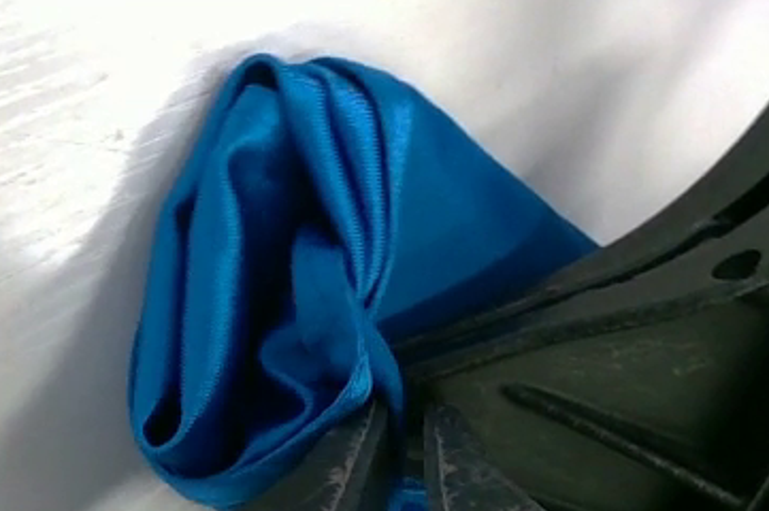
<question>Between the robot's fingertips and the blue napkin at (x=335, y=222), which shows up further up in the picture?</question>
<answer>The blue napkin at (x=335, y=222)</answer>
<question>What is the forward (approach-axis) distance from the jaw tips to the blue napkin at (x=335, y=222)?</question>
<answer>Approx. 23mm</answer>
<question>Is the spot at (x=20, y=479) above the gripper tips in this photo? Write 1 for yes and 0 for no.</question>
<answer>0</answer>
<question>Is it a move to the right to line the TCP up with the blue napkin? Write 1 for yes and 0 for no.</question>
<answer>0</answer>
